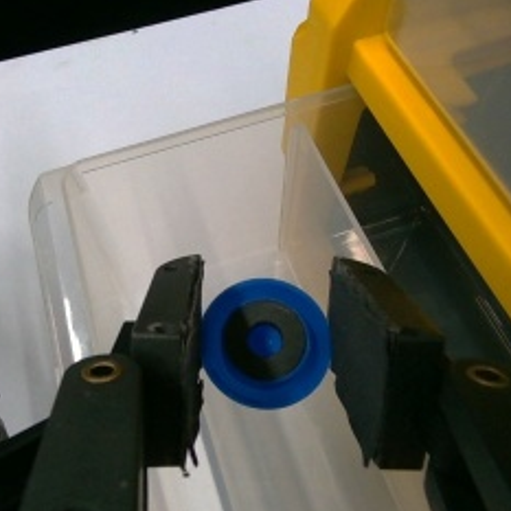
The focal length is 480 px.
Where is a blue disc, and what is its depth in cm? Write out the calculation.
Pixel: (286, 334)
Edges: (266, 279), (266, 409)
Apparent size = 409 - 279 = 130 px
True size ≈ 2.3 cm
Distance from the camera = focal length × true size / apparent size = 480 × 2.3 / 130 = 8.5 cm
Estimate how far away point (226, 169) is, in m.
0.153
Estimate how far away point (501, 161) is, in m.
0.101
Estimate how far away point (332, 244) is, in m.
0.145
